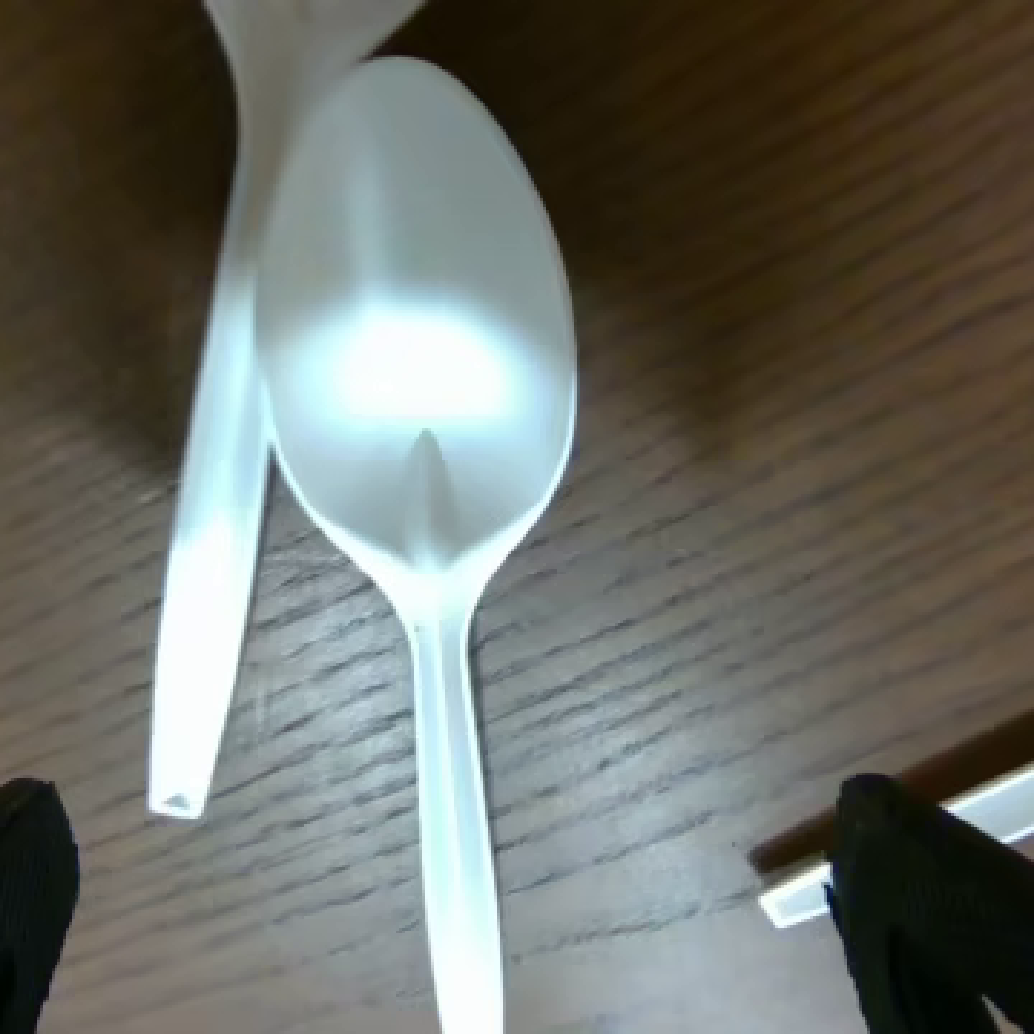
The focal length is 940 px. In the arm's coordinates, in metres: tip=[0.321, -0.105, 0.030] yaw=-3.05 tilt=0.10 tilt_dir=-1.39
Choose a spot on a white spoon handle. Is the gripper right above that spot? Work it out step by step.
White spoon handle: pixel (452, 799)
Going straight down, the gripper lands at: (436, 660)
Gap right in the image: about 0.003 m
Gap up in the image: about -0.026 m
Image right, in the arm's axes = (cos(yaw), sin(yaw)) = (cos(-3.05), sin(-3.05)) = (-0.996, -0.091)
Image up, in the arm's axes = (-sin(yaw), cos(yaw)) = (0.091, -0.996)
Move = gap right * image right + gap up * image up = 0.003 * (-0.996, -0.091) + (-0.026) * (0.091, -0.996) = (-0.005, 0.026) m
Goal = tip + move = (0.321, -0.105) + (-0.005, 0.026) = (0.316, -0.079) m
Length of the move = sqrt((-0.005)^2 + 0.026^2) = 0.026 m
Lined up (within 0.02 m)? 0.026 >= 0.02, so no
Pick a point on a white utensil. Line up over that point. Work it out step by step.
White utensil: pixel (300, 70)
Going straight down, the gripper lands at: (436, 660)
Gap right in the image: about -0.017 m
Gap up in the image: about 0.077 m
Image right, in the arm's axes = (cos(yaw), sin(yaw)) = (cos(-3.05), sin(-3.05)) = (-0.996, -0.091)
Image up, in the arm's axes = (-sin(yaw), cos(yaw)) = (0.091, -0.996)
Move = gap right * image right + gap up * image up = -0.017 * (-0.996, -0.091) + 0.077 * (0.091, -0.996) = (0.024, -0.075) m
Goal = tip + move = (0.321, -0.105) + (0.024, -0.075) = (0.345, -0.180) m
Length of the move = sqrt(0.024^2 + (-0.075)^2) = 0.079 m
Lined up to begin with (within 0.02 m)? 0.079 >= 0.02, so no
